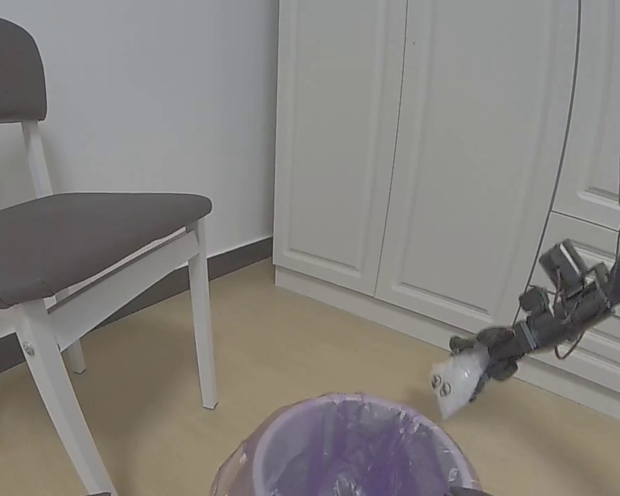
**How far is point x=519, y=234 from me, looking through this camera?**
approx. 0.798 m

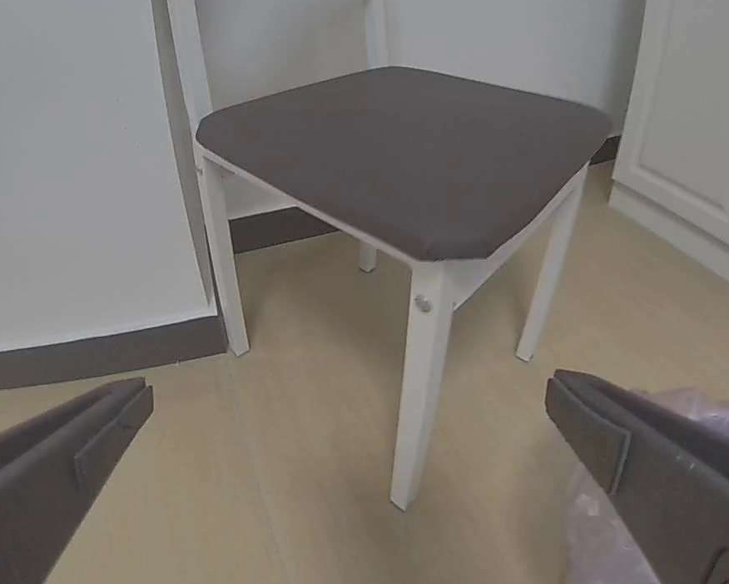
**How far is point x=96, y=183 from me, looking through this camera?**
approx. 0.489 m

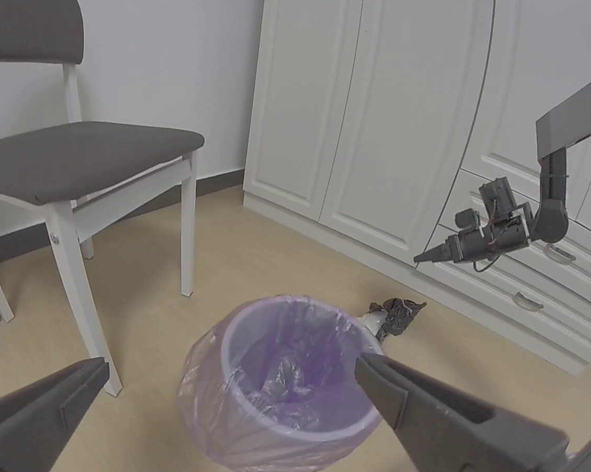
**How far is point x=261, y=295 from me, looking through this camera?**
approx. 0.778 m

